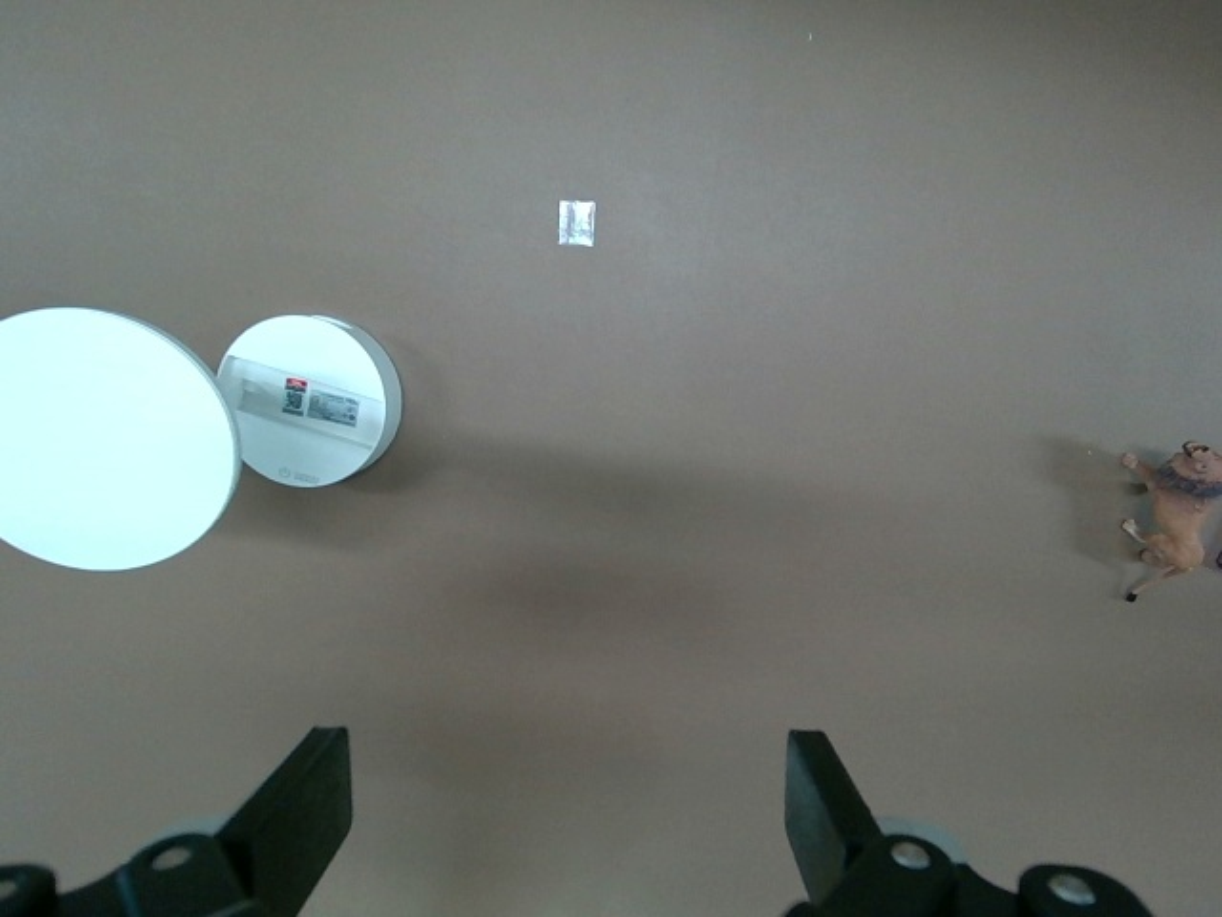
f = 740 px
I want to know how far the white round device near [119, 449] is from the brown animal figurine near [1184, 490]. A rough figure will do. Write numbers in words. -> twenty-four inches
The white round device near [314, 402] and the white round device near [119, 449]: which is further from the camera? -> the white round device near [314, 402]
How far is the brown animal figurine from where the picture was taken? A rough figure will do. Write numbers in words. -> nineteen inches
